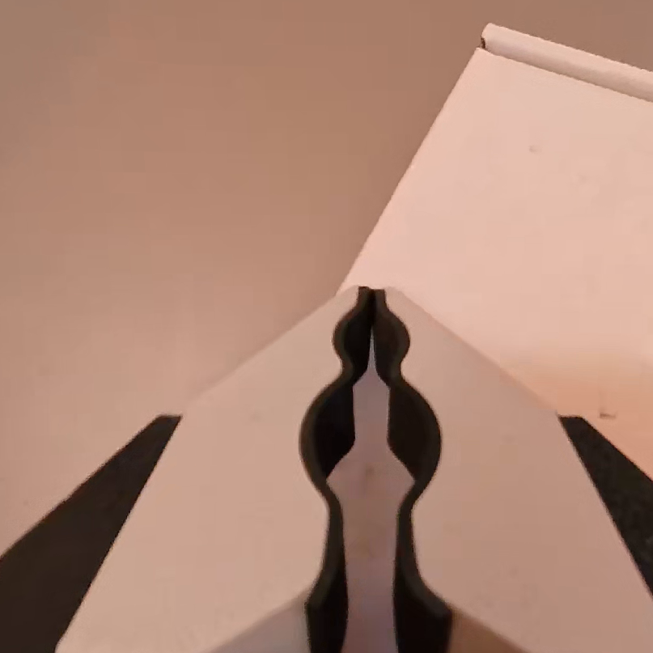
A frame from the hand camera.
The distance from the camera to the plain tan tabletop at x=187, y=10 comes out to 0.226 meters.
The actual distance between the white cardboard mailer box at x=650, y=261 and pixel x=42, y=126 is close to 0.188 meters.
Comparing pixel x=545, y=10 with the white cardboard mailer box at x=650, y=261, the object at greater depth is pixel x=545, y=10.
